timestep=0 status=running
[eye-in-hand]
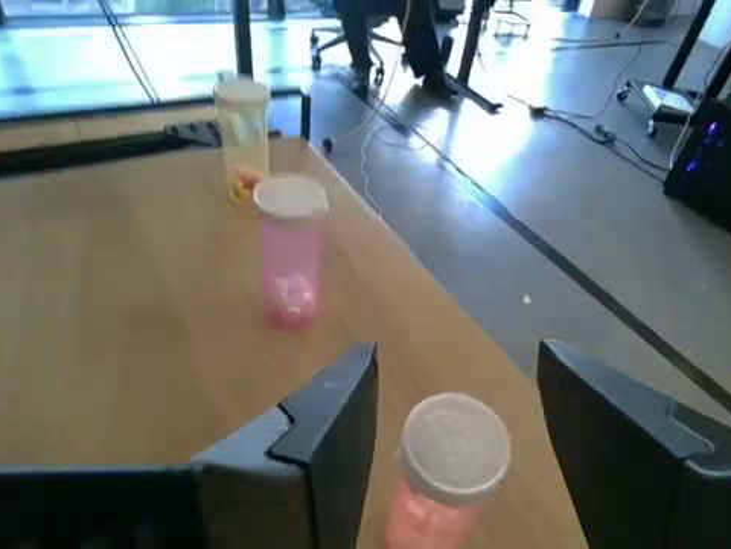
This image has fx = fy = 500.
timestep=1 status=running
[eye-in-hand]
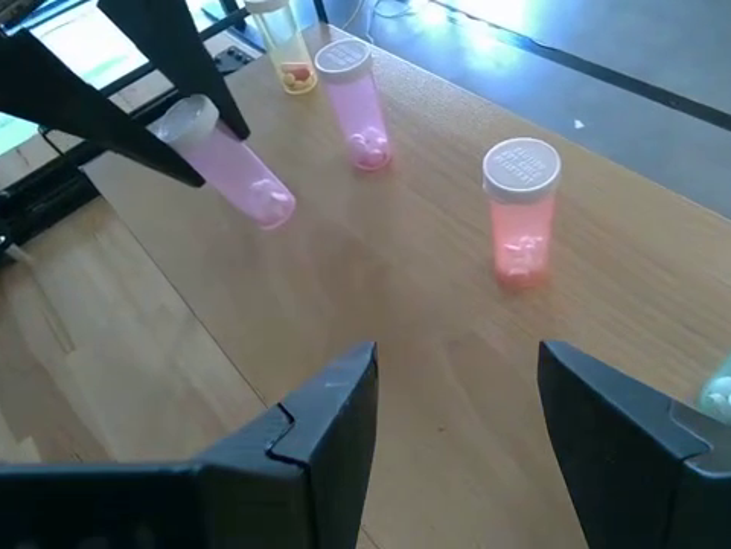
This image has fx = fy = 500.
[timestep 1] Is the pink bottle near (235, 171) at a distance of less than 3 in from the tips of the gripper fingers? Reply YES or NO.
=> NO
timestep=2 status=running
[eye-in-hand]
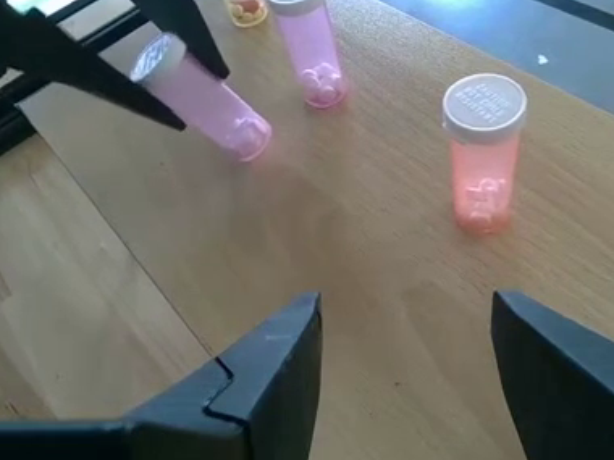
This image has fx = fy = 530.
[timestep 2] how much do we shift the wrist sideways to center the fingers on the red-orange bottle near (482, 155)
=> I need to move sideways to line up with the red-orange bottle near (482, 155), and the move is 1.1 in right.
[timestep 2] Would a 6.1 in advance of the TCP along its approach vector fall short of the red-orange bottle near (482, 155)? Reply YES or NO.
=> NO
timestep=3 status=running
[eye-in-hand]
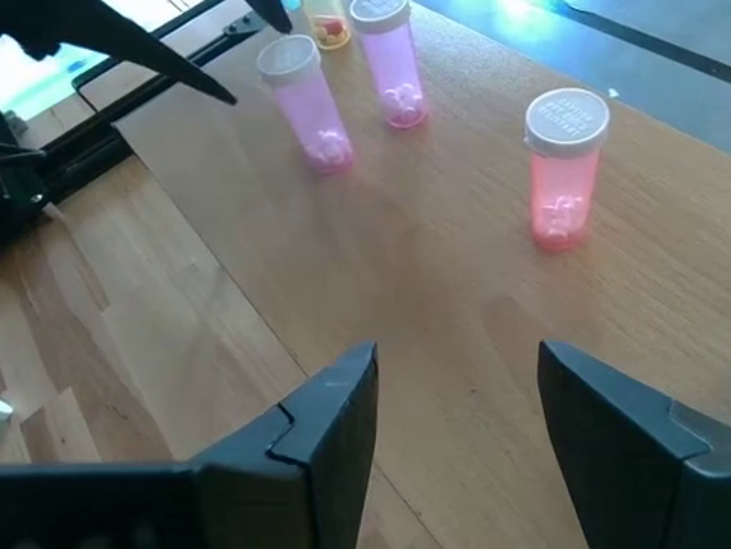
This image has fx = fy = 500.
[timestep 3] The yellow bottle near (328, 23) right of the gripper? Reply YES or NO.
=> NO
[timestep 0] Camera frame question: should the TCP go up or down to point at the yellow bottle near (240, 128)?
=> In the wrist camera image, pointing straight at the yellow bottle near (240, 128) requires the gripper to move up.
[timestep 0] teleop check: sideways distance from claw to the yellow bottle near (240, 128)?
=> Seen from the wrist camera, the yellow bottle near (240, 128) is offset from the fingertips by 4.0 in left.
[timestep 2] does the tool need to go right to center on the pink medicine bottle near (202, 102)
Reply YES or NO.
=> NO
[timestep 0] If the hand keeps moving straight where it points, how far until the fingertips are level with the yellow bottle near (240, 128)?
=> Only counting the approach direction, the yellow bottle near (240, 128) is forward of the fingertip plane by 6.3 in.
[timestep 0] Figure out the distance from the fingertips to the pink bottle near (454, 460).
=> The distance from the fingertips to the pink bottle near (454, 460) is 1.0 in.
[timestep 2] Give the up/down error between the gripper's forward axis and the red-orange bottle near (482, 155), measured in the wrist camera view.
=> Aligning the fingers with the red-orange bottle near (482, 155), as seen in the wrist camera, takes a vertical move of 0.6 in up.
